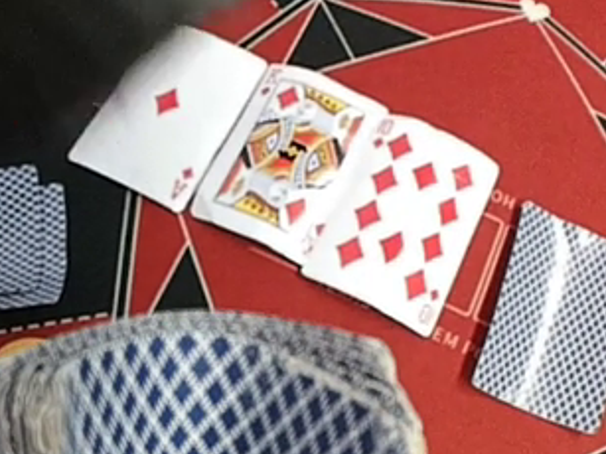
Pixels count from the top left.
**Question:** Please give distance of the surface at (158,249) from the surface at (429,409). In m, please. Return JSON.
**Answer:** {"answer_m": 0.13}

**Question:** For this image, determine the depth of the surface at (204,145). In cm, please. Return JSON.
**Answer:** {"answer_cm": 29}

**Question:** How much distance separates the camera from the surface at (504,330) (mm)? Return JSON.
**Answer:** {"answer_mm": 263}

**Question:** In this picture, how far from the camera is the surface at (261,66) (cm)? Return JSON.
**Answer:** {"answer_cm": 30}

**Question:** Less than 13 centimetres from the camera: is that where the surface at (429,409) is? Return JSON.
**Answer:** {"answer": false}

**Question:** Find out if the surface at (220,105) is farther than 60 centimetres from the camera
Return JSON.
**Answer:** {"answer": false}

